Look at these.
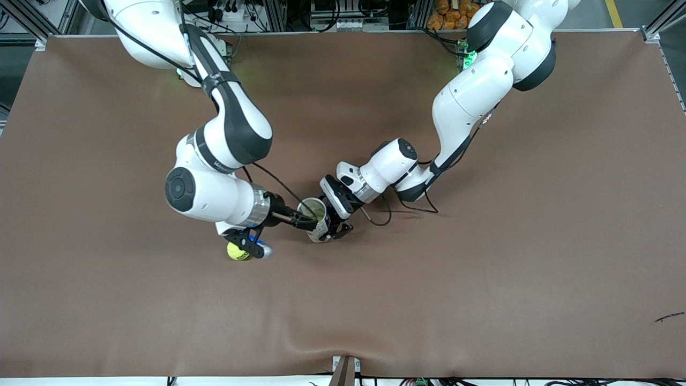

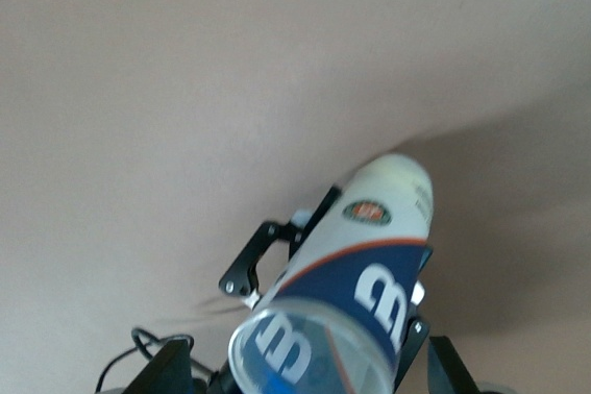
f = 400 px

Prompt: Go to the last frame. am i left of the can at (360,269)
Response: Yep

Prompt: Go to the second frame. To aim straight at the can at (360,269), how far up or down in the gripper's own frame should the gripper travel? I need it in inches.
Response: 1.1 inches up

